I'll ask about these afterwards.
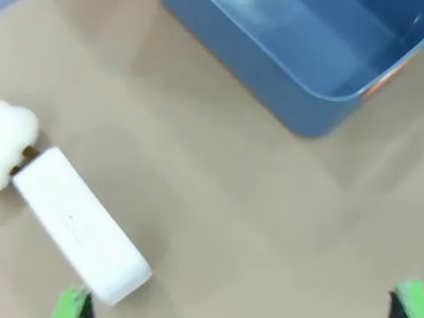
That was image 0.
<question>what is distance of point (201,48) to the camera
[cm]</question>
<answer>56.6 centimeters</answer>
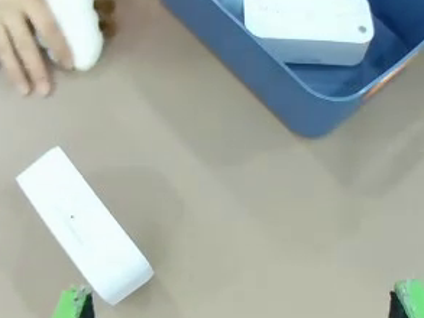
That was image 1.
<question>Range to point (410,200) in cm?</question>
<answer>50.9 centimeters</answer>
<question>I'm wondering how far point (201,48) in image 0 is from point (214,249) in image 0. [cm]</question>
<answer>22.2 centimeters</answer>
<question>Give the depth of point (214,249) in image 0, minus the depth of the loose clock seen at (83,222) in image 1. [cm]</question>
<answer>6.9 centimeters</answer>
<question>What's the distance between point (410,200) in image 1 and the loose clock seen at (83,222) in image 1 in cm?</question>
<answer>32.1 centimeters</answer>
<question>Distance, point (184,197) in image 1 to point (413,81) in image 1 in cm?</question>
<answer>29.2 centimeters</answer>
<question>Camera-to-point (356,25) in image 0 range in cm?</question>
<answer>58.3 centimeters</answer>
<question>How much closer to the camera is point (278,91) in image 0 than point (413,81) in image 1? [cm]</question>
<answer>7.5 centimeters</answer>
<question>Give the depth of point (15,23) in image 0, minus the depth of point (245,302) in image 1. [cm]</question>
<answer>10.7 centimeters</answer>
